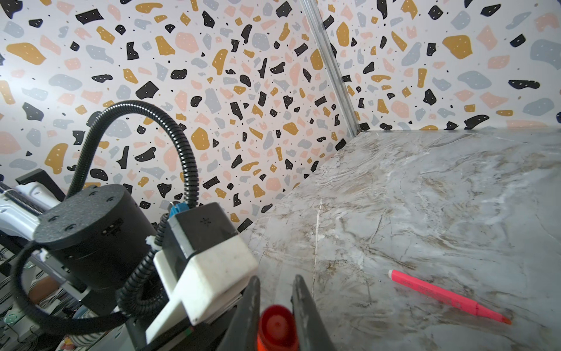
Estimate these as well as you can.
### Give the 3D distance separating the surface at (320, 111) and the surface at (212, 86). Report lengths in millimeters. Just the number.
407

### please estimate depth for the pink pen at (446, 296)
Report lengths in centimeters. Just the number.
24.9

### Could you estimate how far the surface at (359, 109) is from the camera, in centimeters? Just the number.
77.4

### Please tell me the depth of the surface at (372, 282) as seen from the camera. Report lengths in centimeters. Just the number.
32.1

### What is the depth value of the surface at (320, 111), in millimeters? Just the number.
778

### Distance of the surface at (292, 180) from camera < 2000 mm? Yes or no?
Yes.

